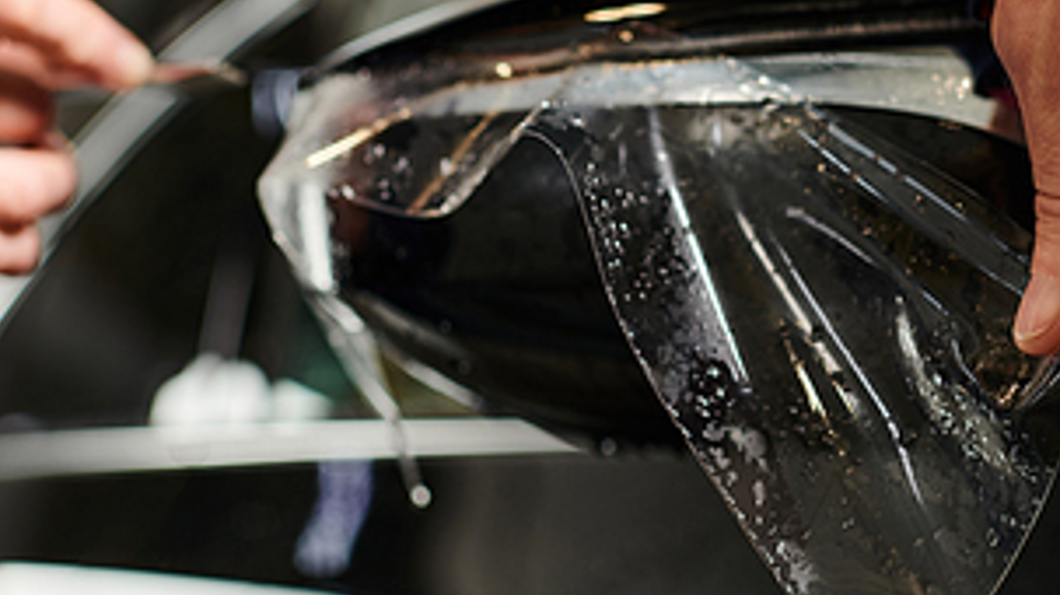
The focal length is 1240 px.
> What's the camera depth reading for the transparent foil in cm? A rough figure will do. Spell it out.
twenty-nine centimetres
